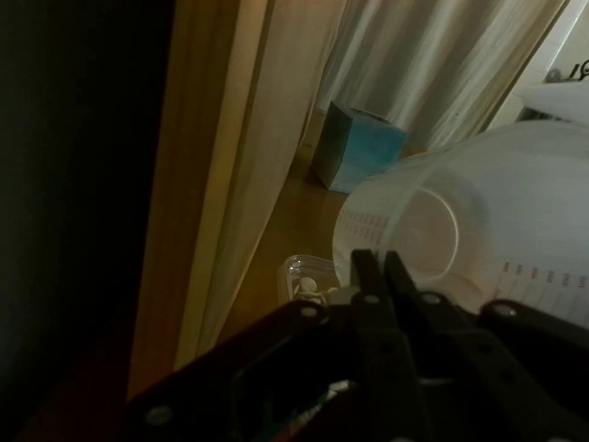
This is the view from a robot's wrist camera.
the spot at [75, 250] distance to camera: 30 centimetres
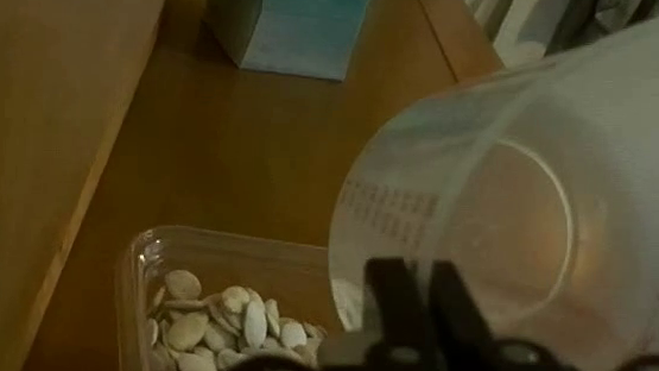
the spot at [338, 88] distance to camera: 82 centimetres
